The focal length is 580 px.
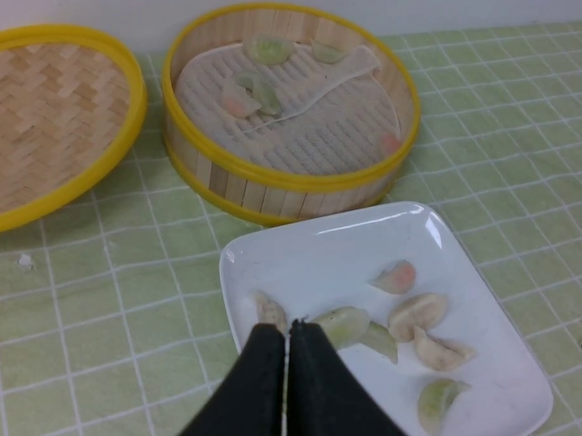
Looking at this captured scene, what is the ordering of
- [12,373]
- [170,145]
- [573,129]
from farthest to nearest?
[573,129]
[170,145]
[12,373]

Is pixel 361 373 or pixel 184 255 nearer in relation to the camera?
pixel 361 373

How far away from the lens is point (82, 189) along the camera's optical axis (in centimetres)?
44.3

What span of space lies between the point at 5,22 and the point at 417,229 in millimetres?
460

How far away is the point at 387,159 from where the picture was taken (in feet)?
1.75

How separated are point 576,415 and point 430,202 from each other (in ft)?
0.77

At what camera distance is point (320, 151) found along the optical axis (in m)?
0.58

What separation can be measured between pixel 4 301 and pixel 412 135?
15.26 inches

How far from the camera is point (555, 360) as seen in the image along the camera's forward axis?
1.710 feet

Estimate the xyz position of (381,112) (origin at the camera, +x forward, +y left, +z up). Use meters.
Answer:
(0.620, -0.096, 0.113)

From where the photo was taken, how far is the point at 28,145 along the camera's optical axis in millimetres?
517

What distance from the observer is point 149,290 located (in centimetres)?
48.0

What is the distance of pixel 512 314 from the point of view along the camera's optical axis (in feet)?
1.77

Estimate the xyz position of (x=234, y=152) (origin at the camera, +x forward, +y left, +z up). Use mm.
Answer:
(539, 53, 62)

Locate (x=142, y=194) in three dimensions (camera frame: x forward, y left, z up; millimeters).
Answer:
(540, 140, 22)

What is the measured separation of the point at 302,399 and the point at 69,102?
515mm

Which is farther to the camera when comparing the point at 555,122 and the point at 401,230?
the point at 555,122

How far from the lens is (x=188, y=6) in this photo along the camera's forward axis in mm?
634

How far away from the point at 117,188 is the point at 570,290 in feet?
1.47

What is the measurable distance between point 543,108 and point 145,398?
23.38 inches

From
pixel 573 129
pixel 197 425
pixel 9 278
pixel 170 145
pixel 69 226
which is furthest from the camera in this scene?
pixel 573 129

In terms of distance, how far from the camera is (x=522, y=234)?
0.60 meters
